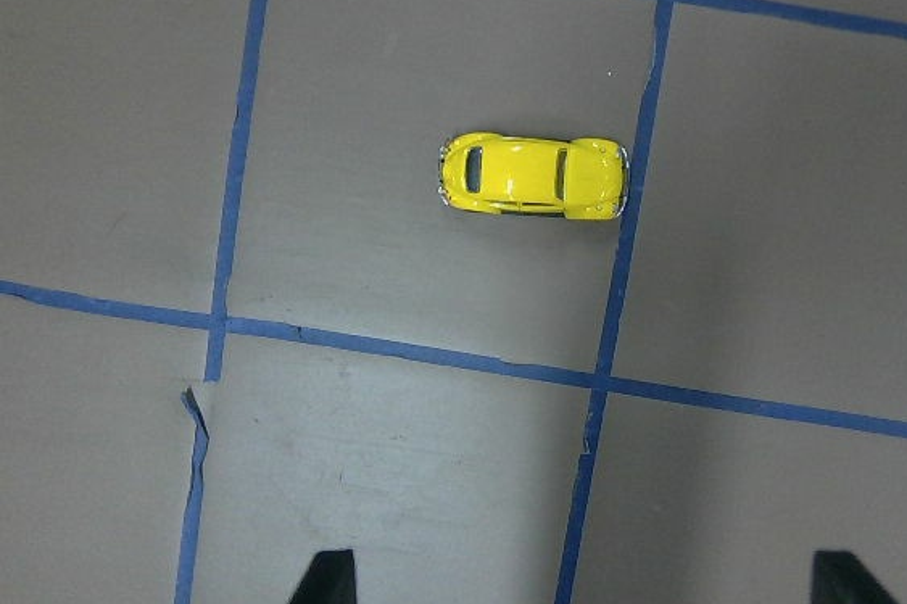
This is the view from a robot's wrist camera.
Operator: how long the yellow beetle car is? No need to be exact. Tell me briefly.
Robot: The object referred to as the yellow beetle car is roughly 4in long.
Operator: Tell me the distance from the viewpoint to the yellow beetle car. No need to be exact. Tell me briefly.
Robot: The yellow beetle car is at a depth of 17in.
